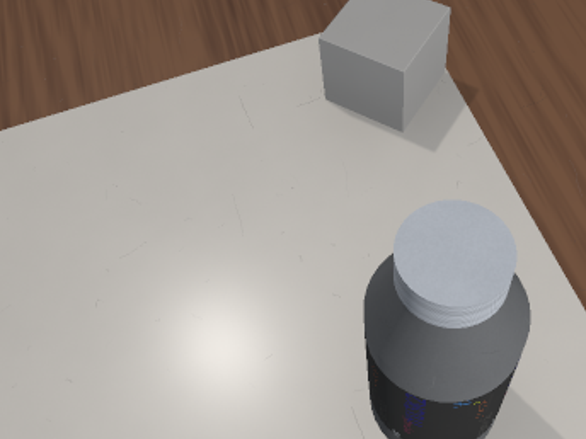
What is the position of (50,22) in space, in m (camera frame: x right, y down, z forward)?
(-0.132, -0.107, 0.413)

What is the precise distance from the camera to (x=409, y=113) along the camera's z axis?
1.125ft

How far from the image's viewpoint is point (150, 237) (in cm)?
33.3

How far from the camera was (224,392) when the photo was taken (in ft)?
0.964

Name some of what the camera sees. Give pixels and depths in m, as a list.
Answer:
- bottle (443, 329): 0.193 m
- cube (384, 53): 0.318 m

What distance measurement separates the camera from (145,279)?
1.059ft

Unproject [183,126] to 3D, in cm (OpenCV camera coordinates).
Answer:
(-5.2, -4.4, 36.3)

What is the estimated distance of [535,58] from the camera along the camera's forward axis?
1.193 feet

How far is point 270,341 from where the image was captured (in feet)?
0.992

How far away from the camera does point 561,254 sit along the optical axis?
0.310 meters

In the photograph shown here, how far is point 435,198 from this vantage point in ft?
1.075
